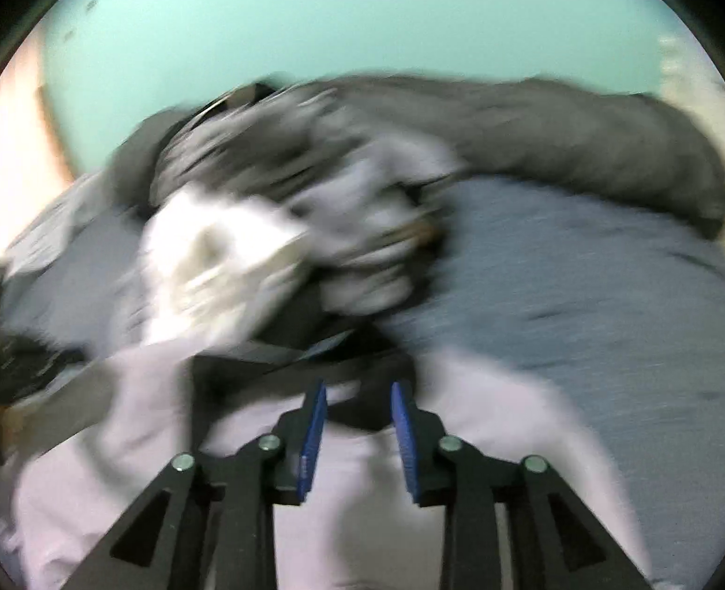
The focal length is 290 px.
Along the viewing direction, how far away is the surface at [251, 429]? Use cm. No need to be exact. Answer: around 18 cm
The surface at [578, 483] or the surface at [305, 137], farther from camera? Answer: the surface at [305, 137]
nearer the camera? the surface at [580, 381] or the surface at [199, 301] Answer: the surface at [580, 381]
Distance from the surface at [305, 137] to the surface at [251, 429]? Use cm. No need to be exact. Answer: around 25 cm
